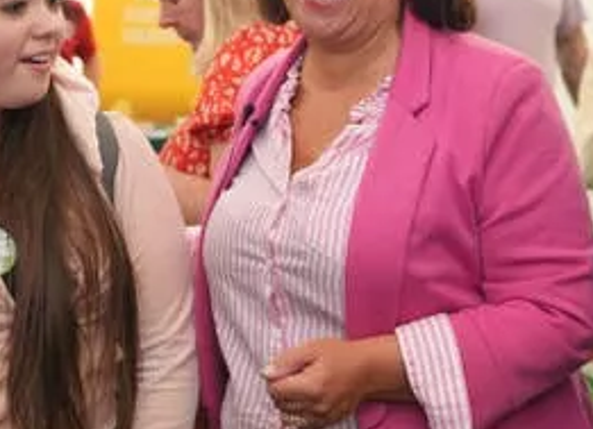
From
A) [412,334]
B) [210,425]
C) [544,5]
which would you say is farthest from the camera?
[544,5]

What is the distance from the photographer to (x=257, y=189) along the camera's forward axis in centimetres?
171

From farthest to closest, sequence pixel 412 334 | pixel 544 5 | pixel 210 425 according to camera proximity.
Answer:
1. pixel 544 5
2. pixel 210 425
3. pixel 412 334

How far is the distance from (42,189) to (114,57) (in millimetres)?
5211

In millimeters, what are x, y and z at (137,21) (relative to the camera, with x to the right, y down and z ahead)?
(-763, -933, 6851)

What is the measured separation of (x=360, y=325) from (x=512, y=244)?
0.65 feet

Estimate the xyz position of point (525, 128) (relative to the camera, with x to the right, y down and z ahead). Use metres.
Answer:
(0.27, -0.10, 1.61)

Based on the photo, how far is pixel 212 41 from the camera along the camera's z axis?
275 cm

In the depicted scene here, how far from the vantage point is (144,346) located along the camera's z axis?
1.74 metres

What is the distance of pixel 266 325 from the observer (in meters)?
1.68

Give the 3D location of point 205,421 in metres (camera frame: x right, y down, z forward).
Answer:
(-0.12, 0.29, 1.95)

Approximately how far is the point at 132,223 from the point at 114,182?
0.19 ft

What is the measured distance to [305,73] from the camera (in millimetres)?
1792

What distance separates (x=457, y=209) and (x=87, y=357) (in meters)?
0.48

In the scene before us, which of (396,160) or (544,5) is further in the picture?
(544,5)

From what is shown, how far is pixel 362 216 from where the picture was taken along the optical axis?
5.18 feet

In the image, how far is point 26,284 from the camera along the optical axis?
165 centimetres

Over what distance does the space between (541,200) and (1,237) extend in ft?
2.07

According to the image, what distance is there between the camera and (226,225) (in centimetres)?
171

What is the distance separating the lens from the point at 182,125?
7.98 feet

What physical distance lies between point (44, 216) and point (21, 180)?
6 centimetres

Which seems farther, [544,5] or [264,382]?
[544,5]

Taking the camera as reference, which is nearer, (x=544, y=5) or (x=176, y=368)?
(x=176, y=368)
